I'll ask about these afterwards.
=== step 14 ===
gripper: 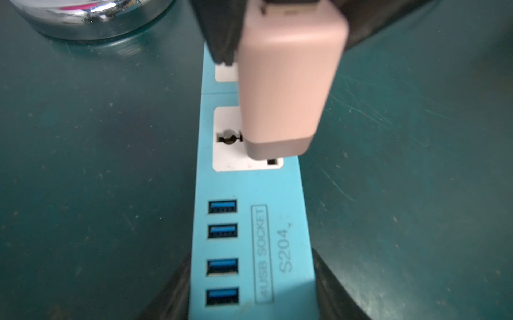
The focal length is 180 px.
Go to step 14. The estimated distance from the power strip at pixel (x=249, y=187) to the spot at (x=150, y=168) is 7.1 cm.
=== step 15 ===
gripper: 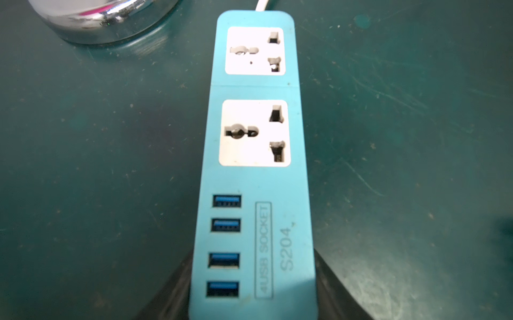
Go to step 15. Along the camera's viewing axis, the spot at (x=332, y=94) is 12.3 cm out.
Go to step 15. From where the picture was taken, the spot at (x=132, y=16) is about 14.9 cm away.
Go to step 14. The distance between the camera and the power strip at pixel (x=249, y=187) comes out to 8.0 cm.
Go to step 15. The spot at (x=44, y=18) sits 14.9 cm from the camera.
